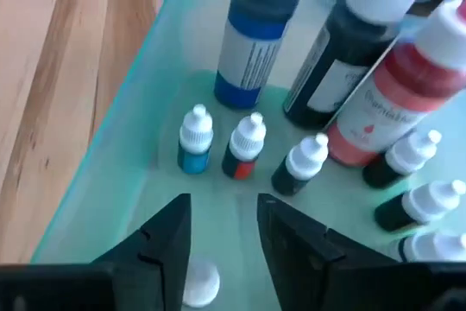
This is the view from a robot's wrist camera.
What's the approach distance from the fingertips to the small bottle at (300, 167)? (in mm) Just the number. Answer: 38
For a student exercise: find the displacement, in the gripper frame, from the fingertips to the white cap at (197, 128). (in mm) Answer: left 12 / up 19 / forward 41
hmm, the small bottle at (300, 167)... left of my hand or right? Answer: right
